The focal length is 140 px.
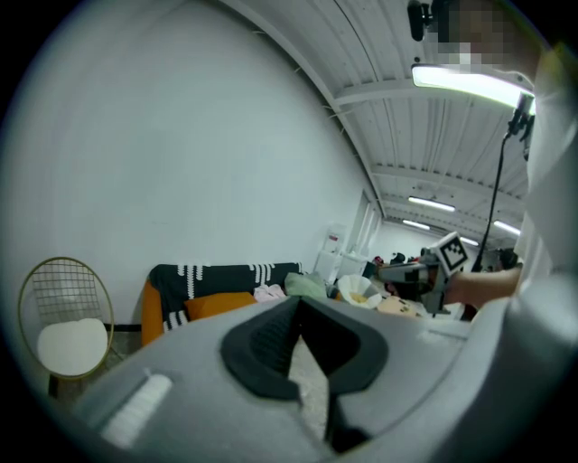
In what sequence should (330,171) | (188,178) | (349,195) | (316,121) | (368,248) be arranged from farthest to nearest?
(368,248) > (349,195) > (330,171) > (316,121) > (188,178)

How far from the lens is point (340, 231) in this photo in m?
2.539

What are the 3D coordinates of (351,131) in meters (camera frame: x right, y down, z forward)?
(1.048, -1.804, 2.040)

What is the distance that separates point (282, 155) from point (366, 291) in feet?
10.451

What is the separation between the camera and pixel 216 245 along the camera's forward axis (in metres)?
1.167

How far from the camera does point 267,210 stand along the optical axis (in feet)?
4.963

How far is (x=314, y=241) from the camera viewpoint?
7.841 feet

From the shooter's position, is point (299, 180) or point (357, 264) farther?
point (357, 264)

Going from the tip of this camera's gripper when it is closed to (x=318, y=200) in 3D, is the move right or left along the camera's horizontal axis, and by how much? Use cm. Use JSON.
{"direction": "right", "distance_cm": 39.4}

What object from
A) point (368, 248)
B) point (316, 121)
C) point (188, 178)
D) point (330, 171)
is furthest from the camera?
point (368, 248)

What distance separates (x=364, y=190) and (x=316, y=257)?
8.968ft

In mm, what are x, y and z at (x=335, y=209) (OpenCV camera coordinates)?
(849, -444, 2693)

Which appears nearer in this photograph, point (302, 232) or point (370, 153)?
point (302, 232)

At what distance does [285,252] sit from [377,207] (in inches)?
210.76

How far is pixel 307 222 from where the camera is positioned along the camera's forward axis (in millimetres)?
2105

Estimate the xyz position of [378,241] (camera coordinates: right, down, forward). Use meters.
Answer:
(4.317, 0.549, 6.272)

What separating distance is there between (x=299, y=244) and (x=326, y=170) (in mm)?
1310

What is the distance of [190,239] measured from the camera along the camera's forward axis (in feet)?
3.198

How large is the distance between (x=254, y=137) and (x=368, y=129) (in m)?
2.336

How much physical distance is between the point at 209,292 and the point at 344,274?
10.653 feet

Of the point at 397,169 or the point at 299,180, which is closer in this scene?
the point at 299,180

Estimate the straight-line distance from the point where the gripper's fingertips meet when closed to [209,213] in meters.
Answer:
1.212

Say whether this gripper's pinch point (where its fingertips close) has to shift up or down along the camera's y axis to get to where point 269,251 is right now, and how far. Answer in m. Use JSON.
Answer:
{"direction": "down", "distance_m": 0.208}

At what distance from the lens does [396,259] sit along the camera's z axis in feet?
9.774

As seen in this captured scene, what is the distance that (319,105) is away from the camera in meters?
1.619

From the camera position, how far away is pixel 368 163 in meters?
3.047

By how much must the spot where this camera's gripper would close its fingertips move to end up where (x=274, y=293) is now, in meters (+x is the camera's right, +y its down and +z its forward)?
(-0.248, 0.708, 1.459)
